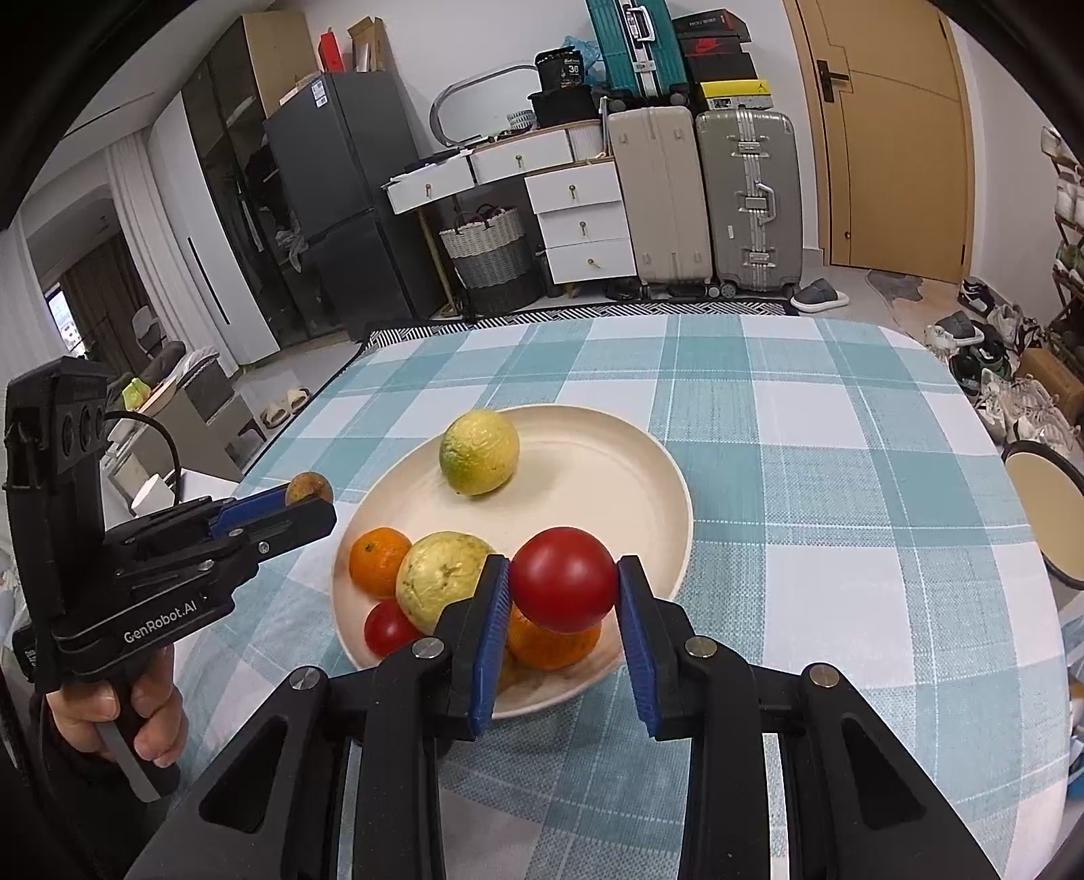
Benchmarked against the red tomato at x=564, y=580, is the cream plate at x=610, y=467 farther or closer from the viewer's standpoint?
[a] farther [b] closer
[a] farther

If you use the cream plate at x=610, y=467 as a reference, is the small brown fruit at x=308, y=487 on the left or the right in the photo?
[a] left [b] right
[a] left

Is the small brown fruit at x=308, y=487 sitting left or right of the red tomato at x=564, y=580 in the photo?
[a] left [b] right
[a] left

